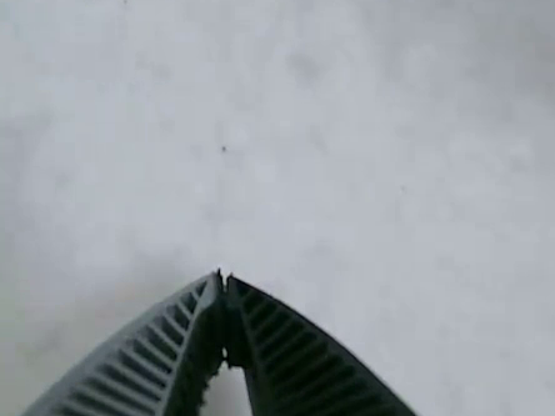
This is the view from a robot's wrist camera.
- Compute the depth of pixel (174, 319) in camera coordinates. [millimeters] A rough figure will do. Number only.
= 114
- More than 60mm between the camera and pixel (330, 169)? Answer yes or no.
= Yes
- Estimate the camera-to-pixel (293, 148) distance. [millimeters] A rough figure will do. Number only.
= 143
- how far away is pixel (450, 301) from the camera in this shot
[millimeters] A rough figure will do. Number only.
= 135
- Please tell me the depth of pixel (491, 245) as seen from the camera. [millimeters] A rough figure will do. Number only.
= 135
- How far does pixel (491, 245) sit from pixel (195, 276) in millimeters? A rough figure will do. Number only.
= 72
